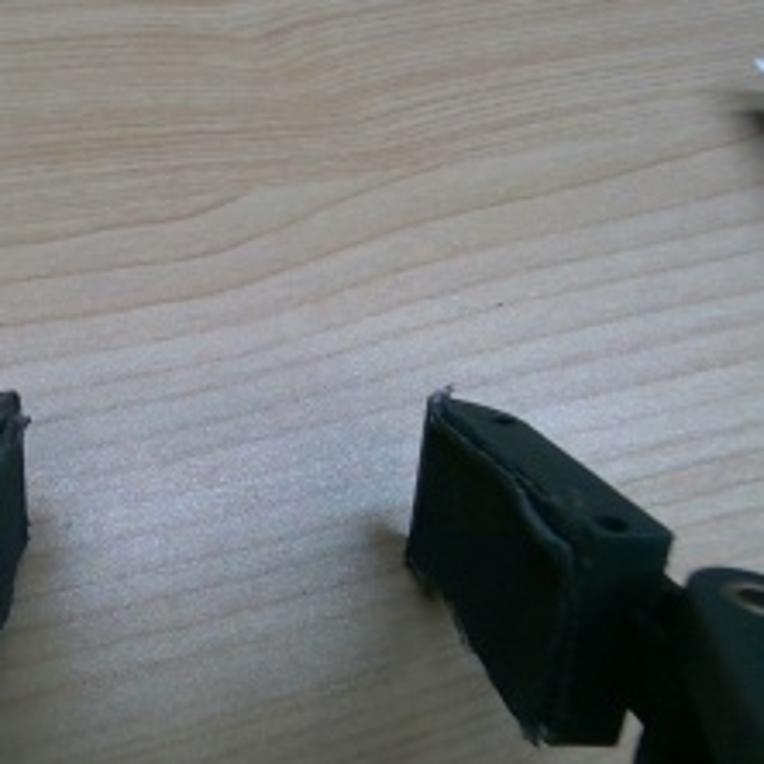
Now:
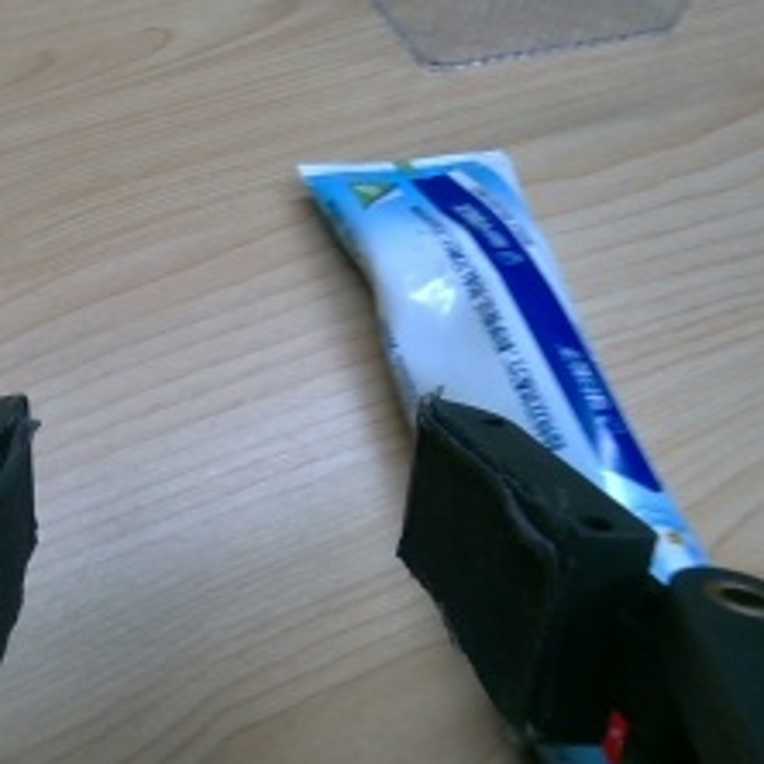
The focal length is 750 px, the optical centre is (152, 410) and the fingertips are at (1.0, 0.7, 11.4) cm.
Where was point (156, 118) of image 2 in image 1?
out of view
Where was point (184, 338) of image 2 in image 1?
[603, 271]
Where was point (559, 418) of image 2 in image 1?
out of view
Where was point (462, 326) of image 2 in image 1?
out of view
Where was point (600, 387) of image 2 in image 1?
out of view
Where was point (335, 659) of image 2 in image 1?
out of view
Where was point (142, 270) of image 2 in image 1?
[533, 177]
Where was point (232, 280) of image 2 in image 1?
[661, 204]
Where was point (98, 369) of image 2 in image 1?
[486, 297]
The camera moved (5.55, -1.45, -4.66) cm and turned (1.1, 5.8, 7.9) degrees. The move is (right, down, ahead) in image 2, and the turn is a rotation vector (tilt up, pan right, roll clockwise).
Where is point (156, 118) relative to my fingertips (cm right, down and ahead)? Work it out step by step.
Match in image 1: out of view, so can't triangulate
Estimated depth ≈ 23.3 cm
Right of the camera = (x - centre x) × depth / focal length = (156 - 152) × 23.3 / 750 = 0.1 cm
Down from the camera = (y - centre y) × depth / focal length = (118 - 410) × 23.3 / 750 = -9.1 cm
Offset = (right, down, depth) - fingertips = (0.1, -9.1, 23.3) - (1.0, 0.7, 11.4) = (-0.9, -9.8, 11.9) cm
Between the fingers? no
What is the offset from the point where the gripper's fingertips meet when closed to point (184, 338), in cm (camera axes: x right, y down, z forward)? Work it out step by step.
Match in image 1: (603, 271)
Lens distortion: small
Without the rotation = (603, 271) rotated by (-1.1, -5.8, -7.9) degrees = (483, 240)
Shift in x = 483 - 184 = 299 px
Pixels from centre = 483 - 152 = 331 px
Depth = (focal length × move right - pixels from centre × move ahead) / shift = (750 × 5.55 - 331 × (-4.66)) / 299 = (4162.5 - (-1542.46)) / 299 = 5704.96 / 299 = 19.1 cm
Right of the camera = (x - centre x) × depth / focal length = (184 - 152) × 19.1 / 750 = 0.8 cm
Down from the camera = (y - centre y) × depth / focal length = (338 - 410) × 19.1 / 750 = -1.8 cm
Offset = (right, down, depth) - fingertips = (0.8, -1.8, 19.1) - (1.0, 0.7, 11.4) = (-0.2, -2.5, 7.7) cm
Between the fingers? no
